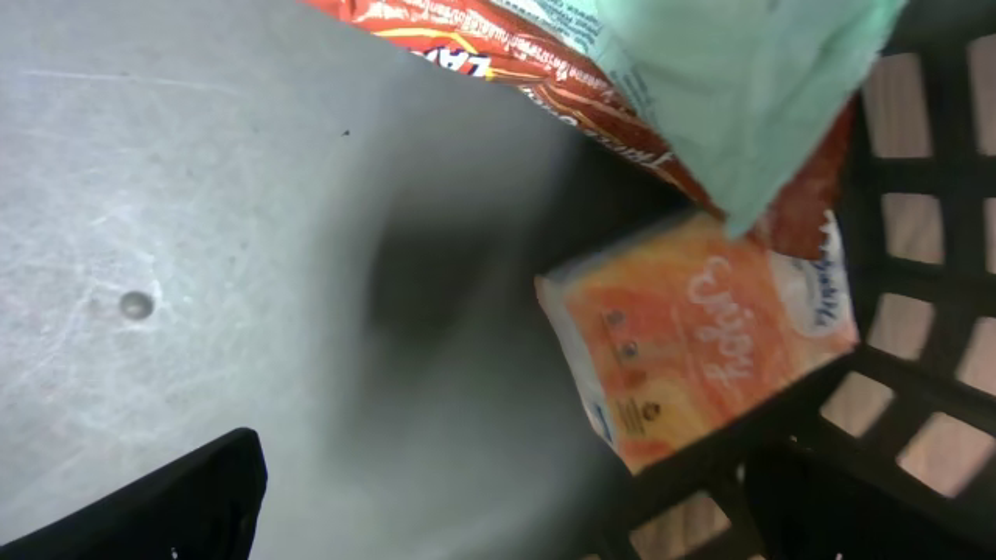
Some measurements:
how far is the orange packet near [702, 336] off the gripper centerline, left or right? No need to be exact.
right by 2 in
my fingertips and the red-orange snack wrapper near [529, 70]: how far apart? No need to be exact.
approx. 3 in
